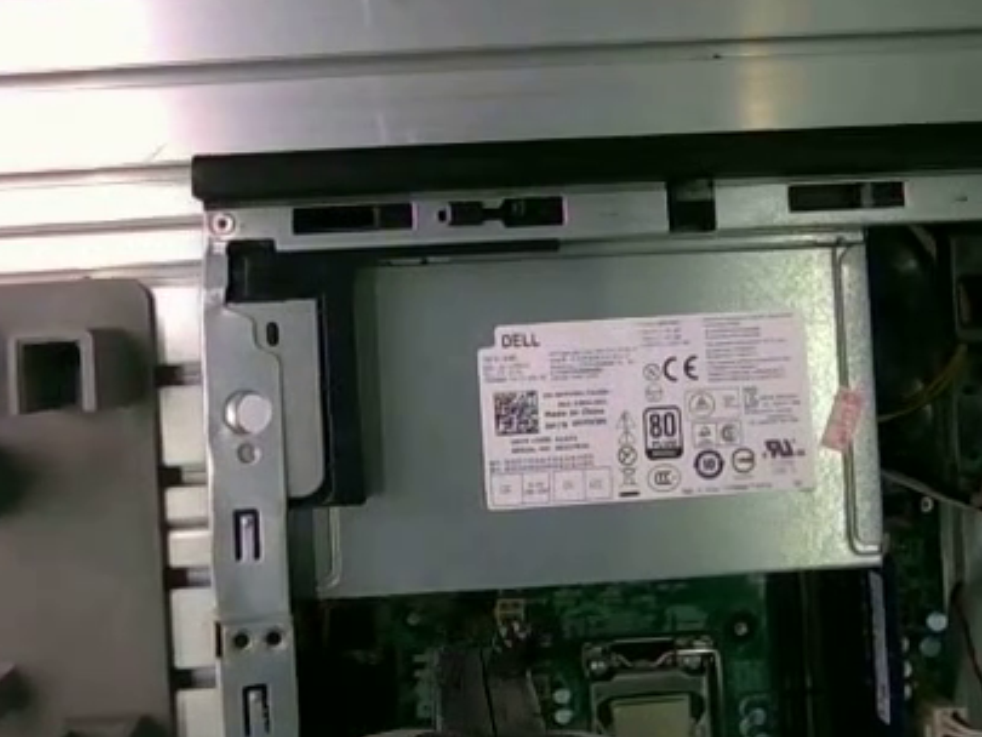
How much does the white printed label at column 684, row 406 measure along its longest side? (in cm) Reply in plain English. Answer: The estimated length of the white printed label at column 684, row 406 is 7.6 centimeters.
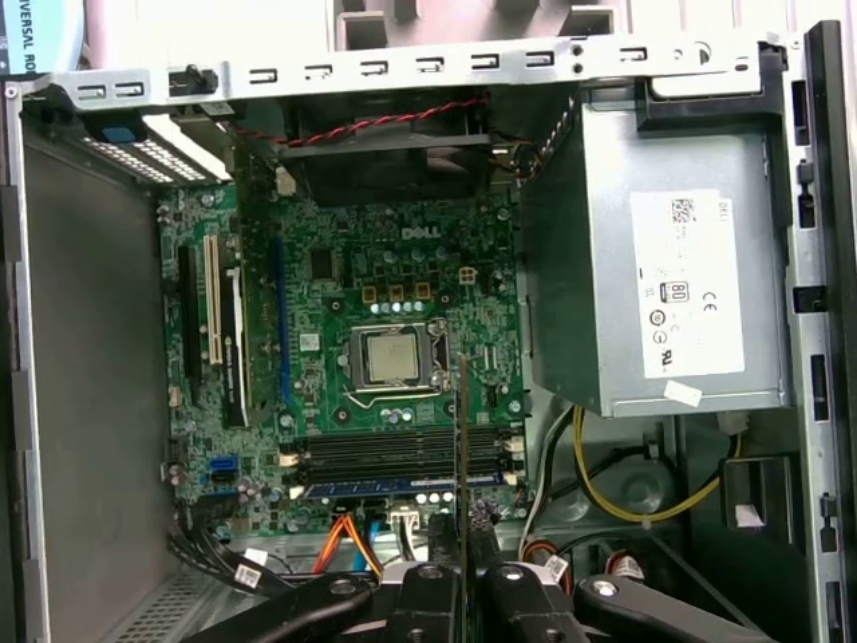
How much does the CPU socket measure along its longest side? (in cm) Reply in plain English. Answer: The estimated length of the CPU socket is 6.6 centimeters.
